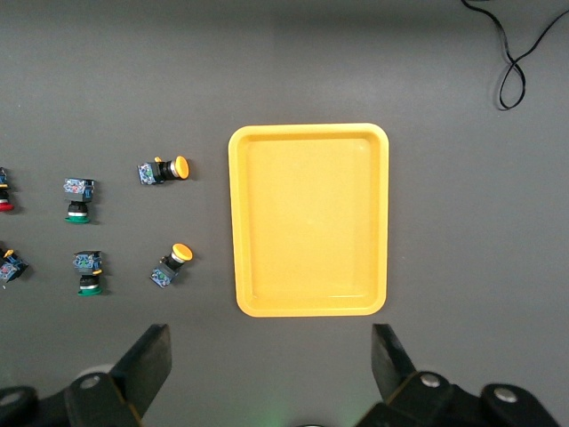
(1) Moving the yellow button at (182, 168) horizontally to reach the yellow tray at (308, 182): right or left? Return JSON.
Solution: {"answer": "right"}
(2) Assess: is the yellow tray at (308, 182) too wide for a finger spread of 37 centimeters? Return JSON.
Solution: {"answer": false}
